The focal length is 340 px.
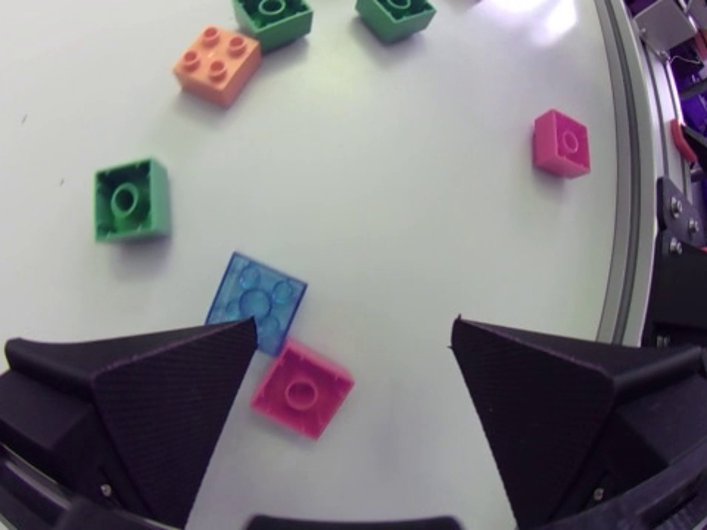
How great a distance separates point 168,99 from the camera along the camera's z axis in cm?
13.6

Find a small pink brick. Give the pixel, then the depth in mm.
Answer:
[301, 389], 127 mm

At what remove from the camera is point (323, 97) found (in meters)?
0.150

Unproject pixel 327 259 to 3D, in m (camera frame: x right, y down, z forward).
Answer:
(-0.012, -0.002, 0.150)

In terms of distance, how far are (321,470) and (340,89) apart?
0.635ft

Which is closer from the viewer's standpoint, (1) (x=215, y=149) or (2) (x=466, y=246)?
(1) (x=215, y=149)

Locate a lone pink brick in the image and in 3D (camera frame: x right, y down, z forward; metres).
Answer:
(561,142), at (0.119, -0.067, 0.154)

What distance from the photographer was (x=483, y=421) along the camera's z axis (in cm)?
8.8

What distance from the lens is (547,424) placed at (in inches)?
2.27

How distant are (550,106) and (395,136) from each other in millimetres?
120

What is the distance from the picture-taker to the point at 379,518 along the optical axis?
0.152 m

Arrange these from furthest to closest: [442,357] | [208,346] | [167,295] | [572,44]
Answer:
[572,44] > [442,357] > [167,295] > [208,346]

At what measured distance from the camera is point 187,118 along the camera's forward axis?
0.138 metres

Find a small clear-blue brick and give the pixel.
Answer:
(257, 296)

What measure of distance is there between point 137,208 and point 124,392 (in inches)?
3.74

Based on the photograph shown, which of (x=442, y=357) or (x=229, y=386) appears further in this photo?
(x=442, y=357)

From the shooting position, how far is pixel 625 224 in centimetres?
17.5

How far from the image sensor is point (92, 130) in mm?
128

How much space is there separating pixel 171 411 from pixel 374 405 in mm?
108

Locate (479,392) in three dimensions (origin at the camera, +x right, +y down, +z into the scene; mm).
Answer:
(38, 39, 92)
